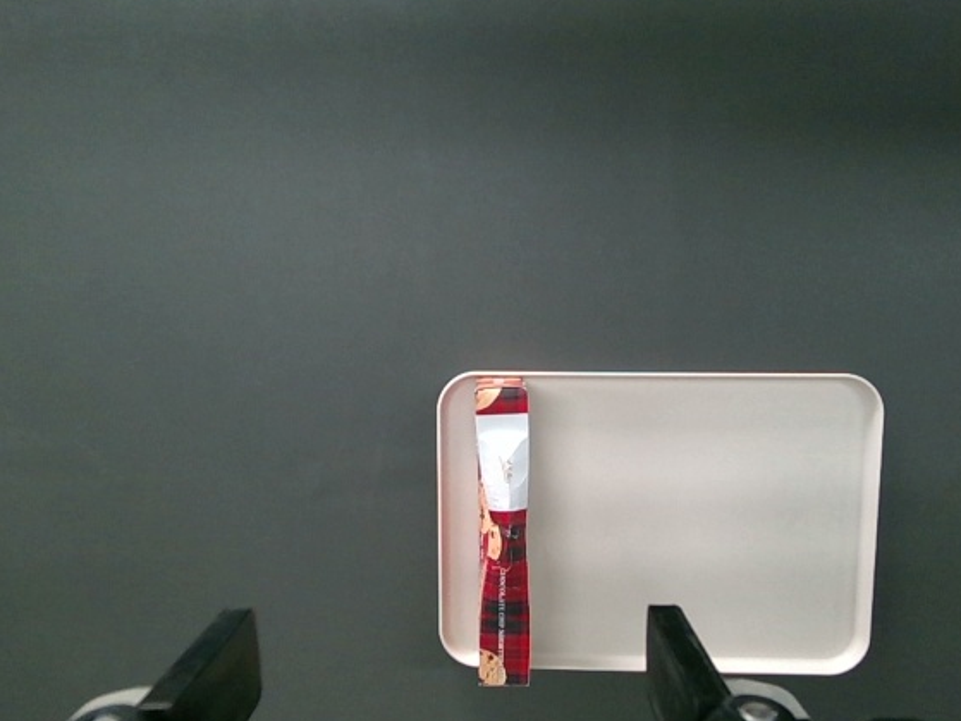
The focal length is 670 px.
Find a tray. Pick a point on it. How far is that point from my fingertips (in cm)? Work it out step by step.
Where the fingertips would meet: at (446, 610), depth ≈ 16.3 cm
Tray: at (716, 494), depth ≈ 55.6 cm
Forward = object depth - fingertip depth = 55.6 - 16.3 = 39.3 cm
Right of the fingertips ≈ 19.6 cm
Down from the fingertips ≈ 3.0 cm
Distance = sqrt(forward^2 + right^2 + down^2) = sqrt(39.3^2 + 19.6^2 + 3.0^2) = 44.0 cm
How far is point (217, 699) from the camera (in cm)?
12.7
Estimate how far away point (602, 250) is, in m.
0.55
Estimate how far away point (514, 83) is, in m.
0.55
